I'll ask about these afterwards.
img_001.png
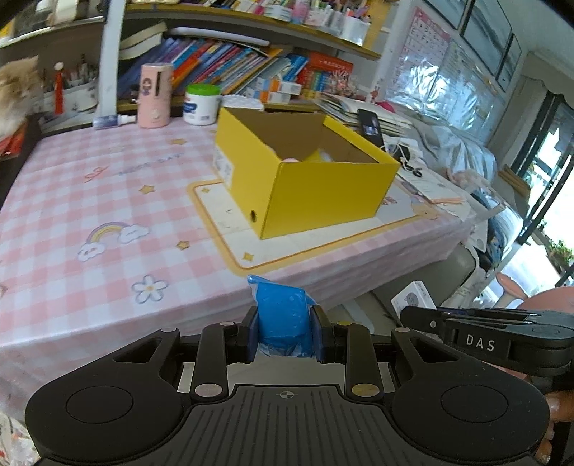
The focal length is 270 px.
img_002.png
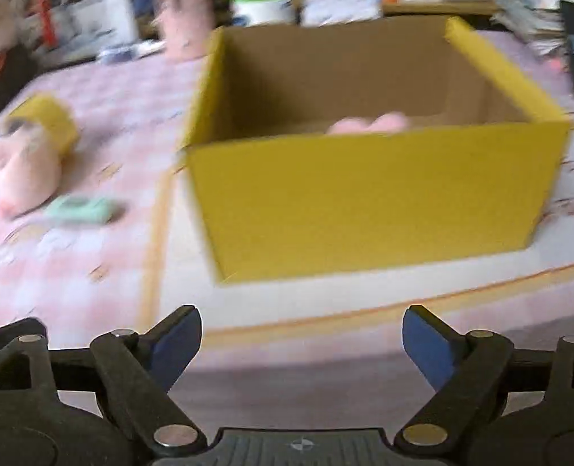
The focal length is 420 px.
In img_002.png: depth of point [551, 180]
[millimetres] Point [551, 180] appears at a camera distance of 243 millimetres.
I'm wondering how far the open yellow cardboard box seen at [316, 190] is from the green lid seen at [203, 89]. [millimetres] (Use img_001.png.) The real-world distance between the green lid seen at [203, 89] and the open yellow cardboard box seen at [316, 190] is approximately 444 millimetres.
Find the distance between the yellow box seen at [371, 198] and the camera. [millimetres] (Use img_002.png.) The yellow box seen at [371, 198] sits 243 millimetres from the camera.
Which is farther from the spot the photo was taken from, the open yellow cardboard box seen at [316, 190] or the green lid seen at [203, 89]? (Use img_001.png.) Checking the open yellow cardboard box seen at [316, 190] against the green lid seen at [203, 89], the farther from the camera turns out to be the green lid.
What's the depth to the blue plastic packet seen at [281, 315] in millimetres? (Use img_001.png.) The blue plastic packet seen at [281, 315] is at a depth of 125 millimetres.
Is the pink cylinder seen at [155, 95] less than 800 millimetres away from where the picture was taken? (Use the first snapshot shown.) Yep.
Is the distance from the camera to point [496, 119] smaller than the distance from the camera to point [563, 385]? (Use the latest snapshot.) Nope.
